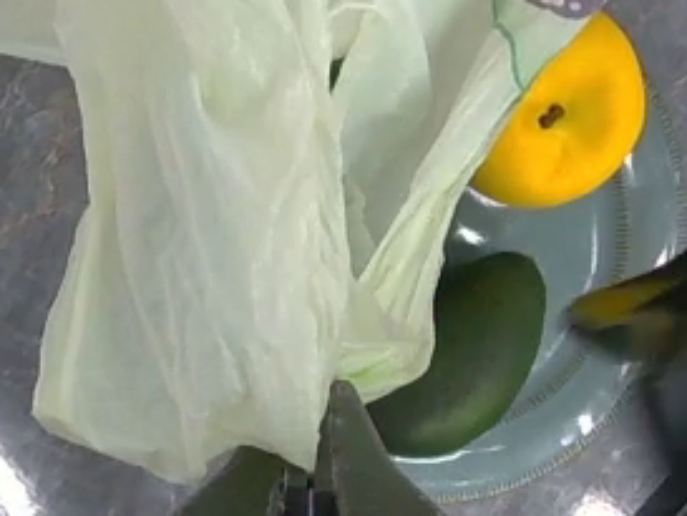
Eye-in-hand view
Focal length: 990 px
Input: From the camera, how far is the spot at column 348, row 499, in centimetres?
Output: It's 9.9 centimetres away.
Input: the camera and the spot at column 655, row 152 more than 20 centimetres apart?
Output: yes
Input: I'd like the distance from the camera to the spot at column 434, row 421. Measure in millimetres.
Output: The spot at column 434, row 421 sits about 355 millimetres away.
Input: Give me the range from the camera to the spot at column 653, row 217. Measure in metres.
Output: About 0.441 metres.
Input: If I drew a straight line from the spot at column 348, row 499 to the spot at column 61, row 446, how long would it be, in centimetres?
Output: approx 29.9 centimetres
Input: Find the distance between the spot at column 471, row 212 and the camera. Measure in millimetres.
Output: 413 millimetres from the camera.
